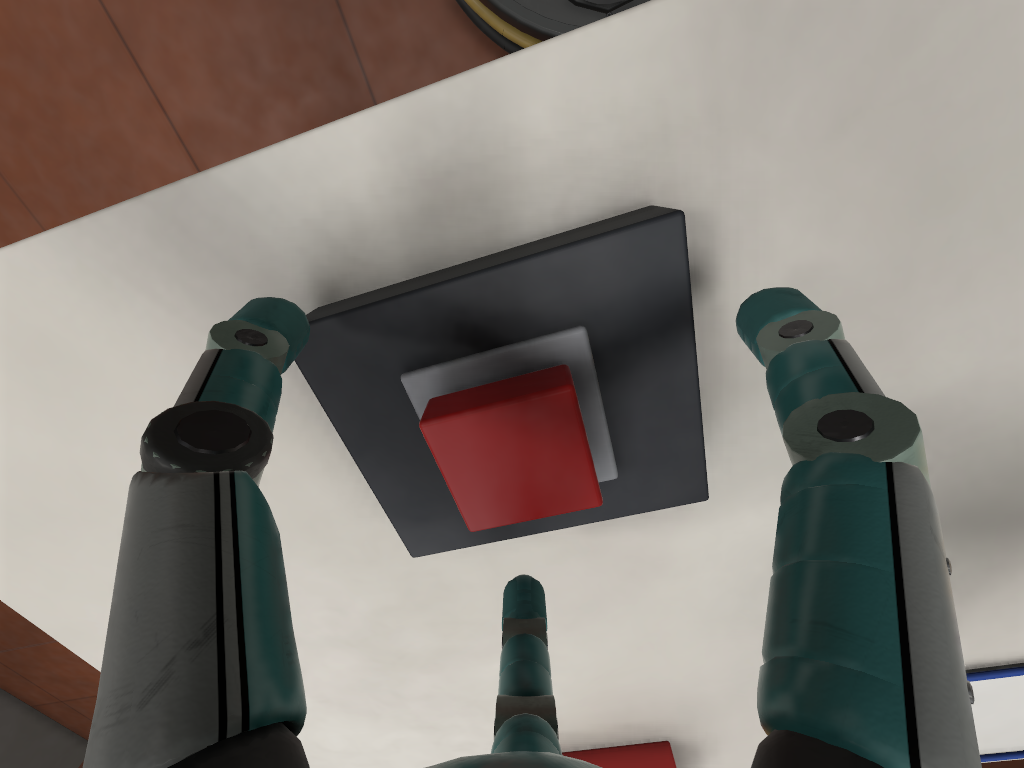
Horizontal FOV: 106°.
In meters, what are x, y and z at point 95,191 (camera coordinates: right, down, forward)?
(-0.876, -0.405, 0.820)

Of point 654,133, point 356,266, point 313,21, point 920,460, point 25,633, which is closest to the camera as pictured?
point 920,460

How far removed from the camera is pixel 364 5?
67.9 centimetres

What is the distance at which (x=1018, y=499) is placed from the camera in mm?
208

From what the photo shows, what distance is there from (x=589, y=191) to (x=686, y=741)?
0.446 meters

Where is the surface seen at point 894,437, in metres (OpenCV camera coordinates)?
(0.058, 0.008, 0.059)

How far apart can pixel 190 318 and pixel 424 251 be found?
0.108 m

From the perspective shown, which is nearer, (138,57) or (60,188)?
(138,57)

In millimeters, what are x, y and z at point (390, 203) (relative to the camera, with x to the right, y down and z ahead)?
(-46, -68, 147)

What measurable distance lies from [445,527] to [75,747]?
327.5 centimetres

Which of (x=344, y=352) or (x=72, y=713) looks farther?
(x=72, y=713)

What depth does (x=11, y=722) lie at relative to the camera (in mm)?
1768

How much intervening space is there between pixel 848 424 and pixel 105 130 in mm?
1221

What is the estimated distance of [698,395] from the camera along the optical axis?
14.9 cm

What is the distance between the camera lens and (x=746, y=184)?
0.142m

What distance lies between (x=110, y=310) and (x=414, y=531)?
0.536 feet

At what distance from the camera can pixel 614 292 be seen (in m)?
0.131

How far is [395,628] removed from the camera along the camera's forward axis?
27.0cm

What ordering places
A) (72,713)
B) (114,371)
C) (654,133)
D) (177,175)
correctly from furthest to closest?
1. (72,713)
2. (177,175)
3. (114,371)
4. (654,133)

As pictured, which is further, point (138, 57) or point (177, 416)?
point (138, 57)

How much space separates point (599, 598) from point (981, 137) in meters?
0.274

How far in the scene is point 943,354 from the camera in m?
0.171

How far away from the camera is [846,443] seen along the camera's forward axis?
6.2cm
